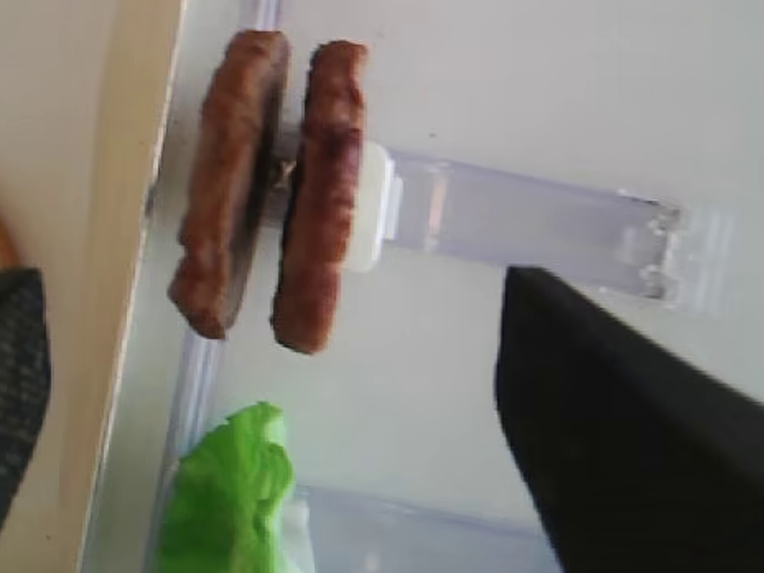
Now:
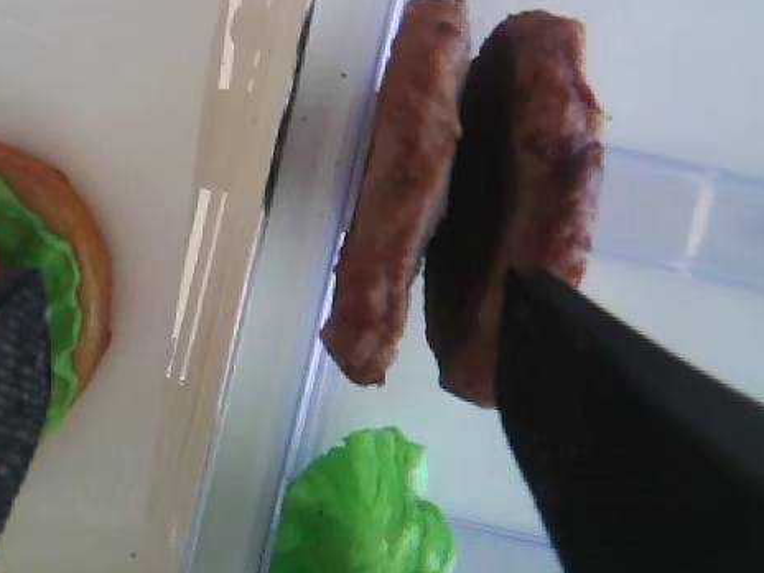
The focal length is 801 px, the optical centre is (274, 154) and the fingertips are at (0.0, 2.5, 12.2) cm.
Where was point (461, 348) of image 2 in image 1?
[280, 301]
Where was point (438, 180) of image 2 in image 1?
[242, 159]
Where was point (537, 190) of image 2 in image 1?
[314, 165]
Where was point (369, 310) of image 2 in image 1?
[199, 266]
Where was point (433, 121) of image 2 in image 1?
[238, 116]
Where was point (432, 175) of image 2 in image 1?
[236, 156]
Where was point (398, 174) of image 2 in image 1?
[214, 157]
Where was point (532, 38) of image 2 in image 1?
[324, 58]
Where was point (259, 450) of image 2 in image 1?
[154, 433]
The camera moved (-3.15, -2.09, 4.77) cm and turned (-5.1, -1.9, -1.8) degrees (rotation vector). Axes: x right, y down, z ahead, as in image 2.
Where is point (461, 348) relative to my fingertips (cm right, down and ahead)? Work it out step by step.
Same point in image 1: (280, 301)
Lens distortion: small
Corrected for the turn = (280, 301) rotated by (5.1, 1.9, 1.8) degrees = (303, 229)
Shift in x = 303 - 461 = -158 px
Pixels from centre = 303 - 274 = 29 px
Depth = (focal length * move right - pixels from centre * move ahead) / shift = (801 * (-3.15) - 29 * 4.77) / (-158) = (-2523.15 - 138.33) / (-158) = -2661.48 / (-158) = 16.8 cm
Right of the camera = (x - centre x) * depth / focal length = (461 - 274) * 16.8 / 801 = 3.9 cm
Down from the camera = (y - centre y) * depth / focal length = (348 - 154) * 16.8 / 801 = 4.1 cm
Offset = (right, down, depth) - fingertips = (3.9, 4.1, 16.8) - (0.0, 2.5, 12.2) = (3.9, 1.6, 4.6) cm
Would the fingertips close on that exact spot? no
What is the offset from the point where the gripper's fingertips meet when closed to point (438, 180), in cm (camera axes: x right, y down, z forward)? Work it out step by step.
Same point in image 1: (242, 159)
Lens distortion: small
Corrected for the turn = (242, 159) rotated by (5.1, 1.9, 1.8) degrees = (270, 87)
Shift in x = 270 - 438 = -168 px
Pixels from centre = 270 - 274 = -4 px
Depth = (focal length * move right - pixels from centre * move ahead) / shift = (801 * (-3.15) - (-4) * 4.77) / (-168) = (-2523.15 - (-19.08)) / (-168) = -2504.07 / (-168) = 14.9 cm
Right of the camera = (x - centre x) * depth / focal length = (438 - 274) * 14.9 / 801 = 3.1 cm
Down from the camera = (y - centre y) * depth / focal length = (180 - 154) * 14.9 / 801 = 0.5 cm
Offset = (right, down, depth) - fingertips = (3.1, 0.5, 14.9) - (0.0, 2.5, 12.2) = (3.1, -2.0, 2.7) cm
Would the fingertips close on that exact spot? no
